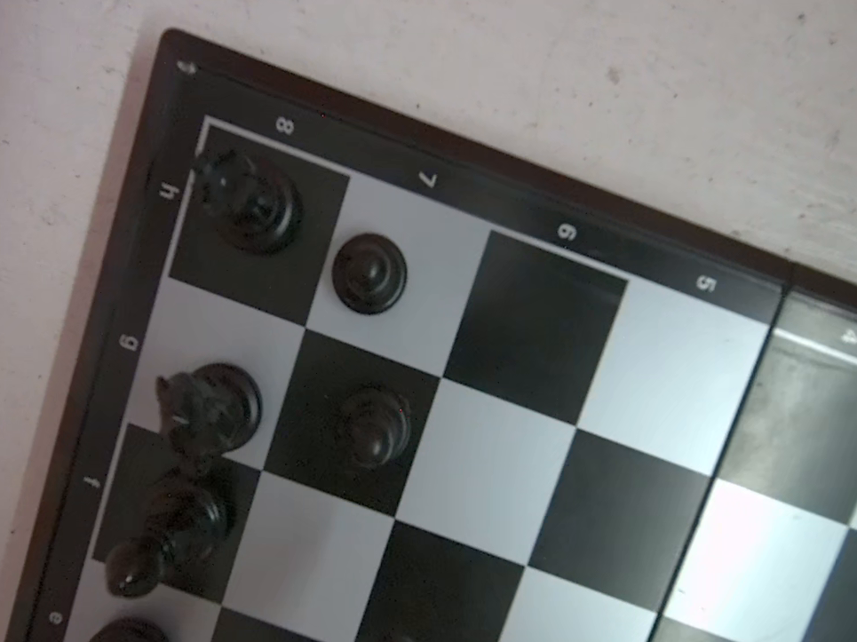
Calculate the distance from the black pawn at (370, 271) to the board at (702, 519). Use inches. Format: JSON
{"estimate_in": 3.6}
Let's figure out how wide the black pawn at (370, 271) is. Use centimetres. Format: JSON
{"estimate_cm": 1.5}
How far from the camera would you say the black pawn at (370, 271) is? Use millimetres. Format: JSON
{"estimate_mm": 121}
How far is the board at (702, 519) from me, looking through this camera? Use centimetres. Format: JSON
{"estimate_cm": 13.4}
